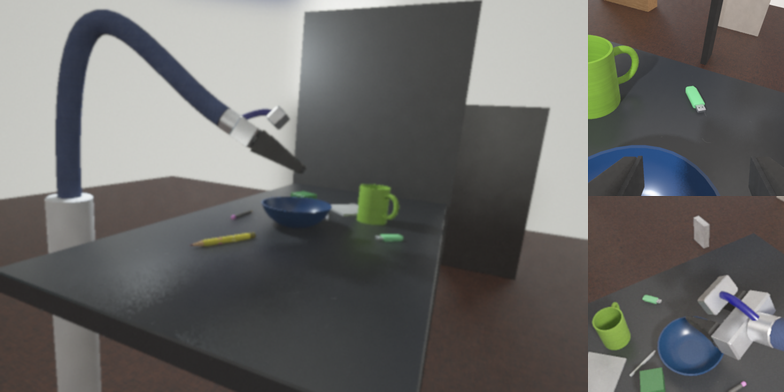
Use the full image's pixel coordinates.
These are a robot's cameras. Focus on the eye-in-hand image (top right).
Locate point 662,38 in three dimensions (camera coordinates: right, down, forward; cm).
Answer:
(-26.5, -68.5, 233.4)

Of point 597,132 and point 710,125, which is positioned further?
point 710,125

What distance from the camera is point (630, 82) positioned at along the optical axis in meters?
0.33

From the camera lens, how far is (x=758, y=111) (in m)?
0.31

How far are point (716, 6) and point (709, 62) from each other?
57.4cm

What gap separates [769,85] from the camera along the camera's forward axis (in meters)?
1.88

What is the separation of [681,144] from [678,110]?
2.23 inches

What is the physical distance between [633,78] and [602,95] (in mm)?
90

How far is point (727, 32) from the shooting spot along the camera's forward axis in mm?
2685

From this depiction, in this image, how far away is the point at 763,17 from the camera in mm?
2516

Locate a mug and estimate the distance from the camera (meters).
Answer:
[594, 76], 0.228 meters

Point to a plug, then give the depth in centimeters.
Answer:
(695, 98), 29.9 centimeters

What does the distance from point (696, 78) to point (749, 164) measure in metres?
0.17

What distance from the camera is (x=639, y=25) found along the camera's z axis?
8.230 feet

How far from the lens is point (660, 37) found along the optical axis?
7.712 feet

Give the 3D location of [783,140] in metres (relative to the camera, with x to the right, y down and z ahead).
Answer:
(0.134, 0.059, 0.269)

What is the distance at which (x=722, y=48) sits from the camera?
2.31m
